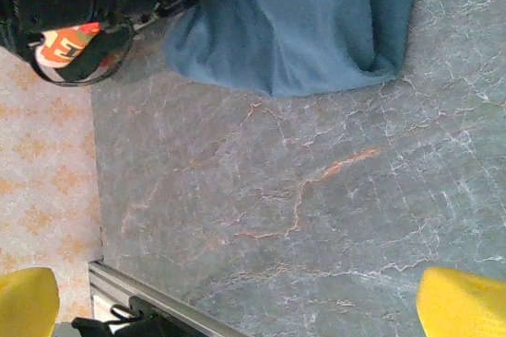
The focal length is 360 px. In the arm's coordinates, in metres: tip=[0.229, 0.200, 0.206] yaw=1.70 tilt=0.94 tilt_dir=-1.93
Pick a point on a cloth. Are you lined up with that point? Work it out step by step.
Cloth: pixel (309, 18)
Spot straight below the gripper: (482, 195)
Error right in the picture ~ -0.095 m
Error up in the picture ~ 0.117 m
Picture right, in the arm's axes = (cos(yaw), sin(yaw)) = (cos(1.70), sin(1.70)) = (-0.129, 0.992)
Picture up, in the arm's axes = (-sin(yaw), cos(yaw)) = (-0.992, -0.129)
Move = error right * picture right + error up * picture up = -0.095 * (-0.129, 0.992) + 0.117 * (-0.992, -0.129) = (-0.104, -0.109) m
Goal = tip + move = (0.229, 0.200) + (-0.104, -0.109) = (0.125, 0.091) m
Length of the move = sqrt((-0.104)**2 + (-0.109)**2) = 0.151 m
Lined up (within 0.02 m)? 0.151 >= 0.02, so no
